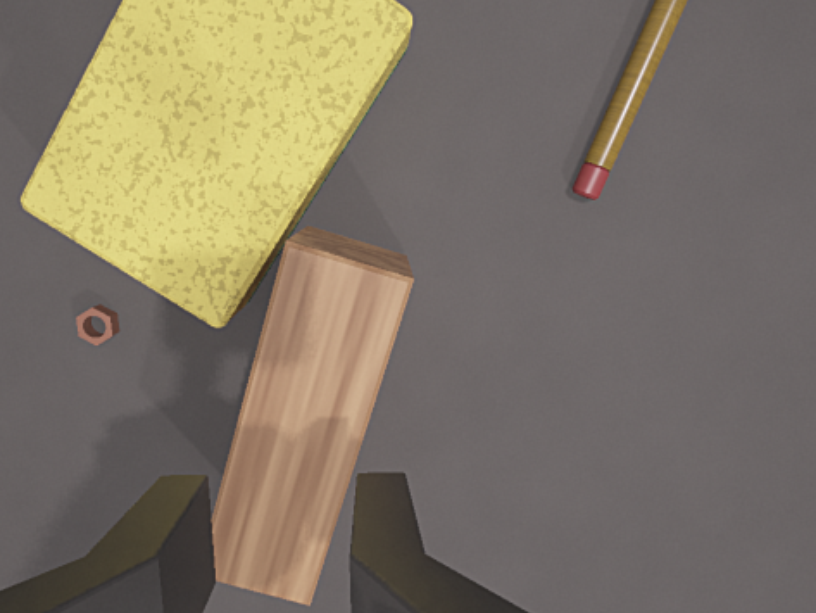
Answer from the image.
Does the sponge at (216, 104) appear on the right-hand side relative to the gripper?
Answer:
No.
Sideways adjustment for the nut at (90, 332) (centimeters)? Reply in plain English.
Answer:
Centering the tool tip on the nut at (90, 332) calls for a sideways translation of 9.3 cm to the left.
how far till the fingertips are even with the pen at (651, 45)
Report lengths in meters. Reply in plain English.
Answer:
In the gripper's forward direction, the gap from the tips to the pen at (651, 45) measures 0.106 m.
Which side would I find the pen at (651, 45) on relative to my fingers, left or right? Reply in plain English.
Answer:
From the hand's current position, the pen at (651, 45) is to the right.
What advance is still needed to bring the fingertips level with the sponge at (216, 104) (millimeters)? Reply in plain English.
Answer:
Counting only the direction the gripper points, the sponge at (216, 104) is ahead of the jaw tips by 79 mm.
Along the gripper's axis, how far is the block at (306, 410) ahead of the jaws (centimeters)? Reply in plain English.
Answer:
The approach-axis offset between the TCP and the block at (306, 410) is 6.4 cm.
